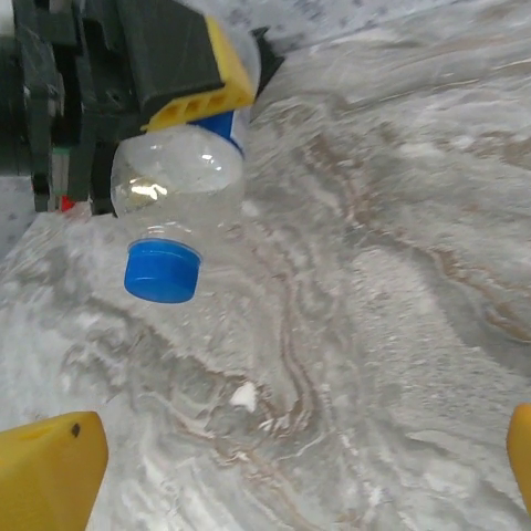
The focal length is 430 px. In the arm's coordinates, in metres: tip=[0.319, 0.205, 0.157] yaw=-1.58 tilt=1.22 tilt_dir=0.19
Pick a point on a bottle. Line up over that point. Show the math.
Bottle: at (173, 184)
Spot straight below the gripper: below the image
Error right in the image ~ -0.059 m
Error up in the image ~ 0.114 m
Image right, in the arm's axes = (cos(yaw), sin(yaw)) = (cos(-1.58), sin(-1.58)) = (-0.009, -1.000)
Image up, in the arm's axes = (-sin(yaw), cos(yaw)) = (1.000, -0.009)
Move = error right * image right + error up * image up = -0.059 * (-0.009, -1.000) + 0.114 * (1.000, -0.009) = (0.115, 0.058) m
Target = tip + move = (0.319, 0.205) + (0.115, 0.058) = (0.434, 0.263) m
Distance to move = sqrt(0.115**2 + 0.058**2) = 0.129 m
Lined up already (within 0.02 m)? 0.129 >= 0.02, so no
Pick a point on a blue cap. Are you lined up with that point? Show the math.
Blue cap: at (163, 271)
Spot straight below the gripper: below the image
Error right in the image ~ -0.071 m
Error up in the image ~ 0.082 m
Image right, in the arm's axes = (cos(yaw), sin(yaw)) = (cos(-1.58), sin(-1.58)) = (-0.009, -1.000)
Image up, in the arm's axes = (-sin(yaw), cos(yaw)) = (1.000, -0.009)
Move = error right * image right + error up * image up = -0.071 * (-0.009, -1.000) + 0.082 * (1.000, -0.009) = (0.083, 0.070) m
Target = tip + move = (0.319, 0.205) + (0.083, 0.070) = (0.402, 0.275) m
Distance to move = sqrt(0.083**2 + 0.070**2) = 0.109 m
Lined up (within 0.02 m)? 0.109 >= 0.02, so no
